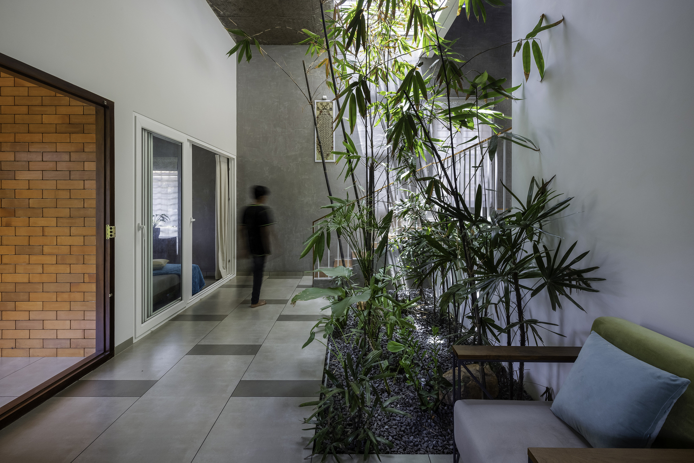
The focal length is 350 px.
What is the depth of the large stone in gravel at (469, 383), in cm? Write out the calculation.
Opposite edges: (444, 397), (498, 389)
Physical span ≈ 34.1 cm
Span in pixels = sqrt((498 - 444)^2 + (397 - 389)^2) = 55 px
Distance from the camera = focal length * physical span / span in pixels = 350 * 34.1 / 55 = 217.0 cm
